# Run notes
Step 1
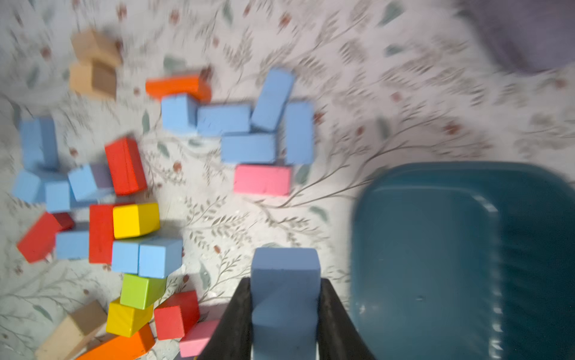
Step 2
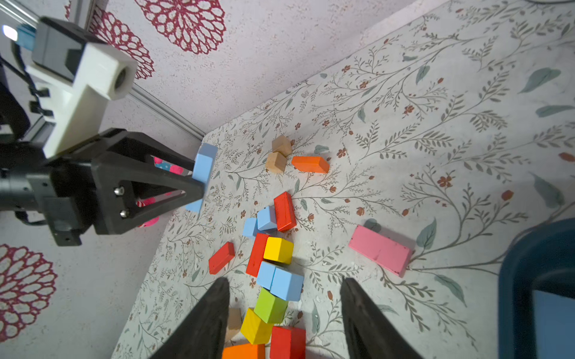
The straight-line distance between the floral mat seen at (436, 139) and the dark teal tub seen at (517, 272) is 162mm.
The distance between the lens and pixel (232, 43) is 500mm.
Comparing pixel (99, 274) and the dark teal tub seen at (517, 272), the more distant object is pixel (99, 274).
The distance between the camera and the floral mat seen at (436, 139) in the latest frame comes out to 246mm.
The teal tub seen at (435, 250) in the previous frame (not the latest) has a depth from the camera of 202mm.
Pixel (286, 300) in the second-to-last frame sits 81mm from the camera.
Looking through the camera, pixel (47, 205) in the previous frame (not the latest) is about 225mm away.
